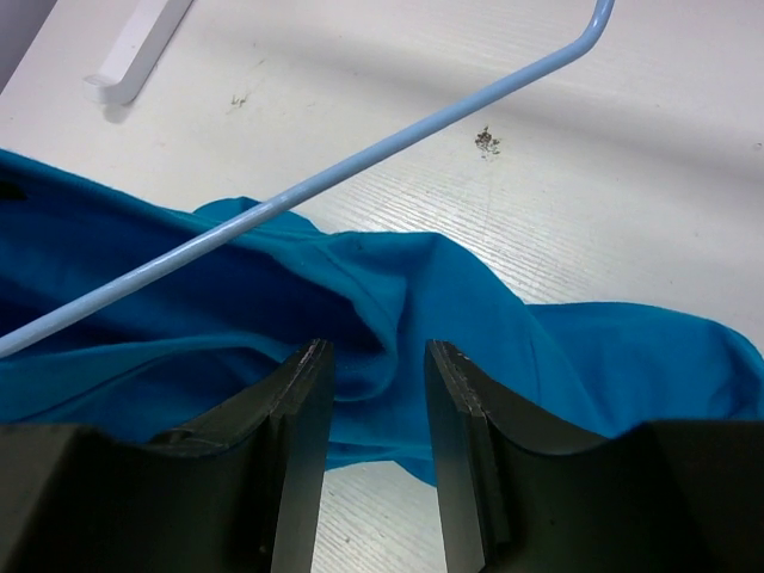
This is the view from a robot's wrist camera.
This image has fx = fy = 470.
Operator: Figure out the distance from the fingertips to the cloth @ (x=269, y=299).
A: 4.4 centimetres
B: 0.5 centimetres
C: 2.1 centimetres
D: 1.0 centimetres
Robot: A
